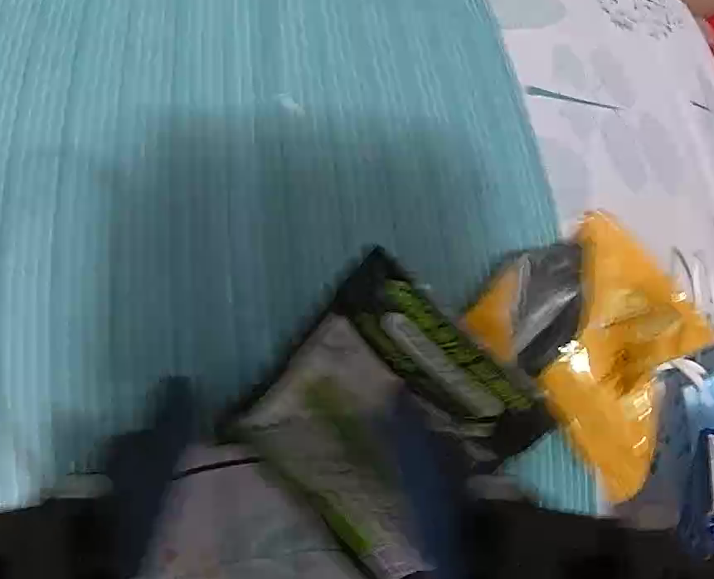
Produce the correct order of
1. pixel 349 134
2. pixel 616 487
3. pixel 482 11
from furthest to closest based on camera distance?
pixel 482 11
pixel 349 134
pixel 616 487

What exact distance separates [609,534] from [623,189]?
178mm

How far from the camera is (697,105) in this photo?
26.3 cm

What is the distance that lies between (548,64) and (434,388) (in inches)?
6.52

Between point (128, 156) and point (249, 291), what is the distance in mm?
54

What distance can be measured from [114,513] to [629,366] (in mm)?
145

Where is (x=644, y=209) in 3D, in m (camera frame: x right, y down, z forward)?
(0.136, -0.035, 0.211)

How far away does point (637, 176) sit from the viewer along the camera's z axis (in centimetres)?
21.5

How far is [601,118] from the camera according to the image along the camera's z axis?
21.6 cm

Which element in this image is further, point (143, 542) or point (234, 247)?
point (234, 247)

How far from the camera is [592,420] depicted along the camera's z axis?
14.3 cm

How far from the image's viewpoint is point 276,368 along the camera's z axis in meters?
0.137

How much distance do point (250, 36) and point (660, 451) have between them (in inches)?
9.02

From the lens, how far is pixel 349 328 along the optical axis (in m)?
0.136

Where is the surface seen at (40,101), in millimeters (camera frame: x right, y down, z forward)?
(-98, -59, 130)

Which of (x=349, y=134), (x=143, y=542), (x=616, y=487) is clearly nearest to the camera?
(x=143, y=542)

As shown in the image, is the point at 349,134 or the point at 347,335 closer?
the point at 347,335

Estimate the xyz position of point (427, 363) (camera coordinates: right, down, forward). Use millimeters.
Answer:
(19, 20, 137)

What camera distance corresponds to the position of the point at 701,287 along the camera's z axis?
216mm

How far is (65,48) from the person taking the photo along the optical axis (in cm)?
13.7

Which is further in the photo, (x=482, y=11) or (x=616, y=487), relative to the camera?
(x=482, y=11)

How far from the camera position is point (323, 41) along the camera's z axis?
17.1 cm

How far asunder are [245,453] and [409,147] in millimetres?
112
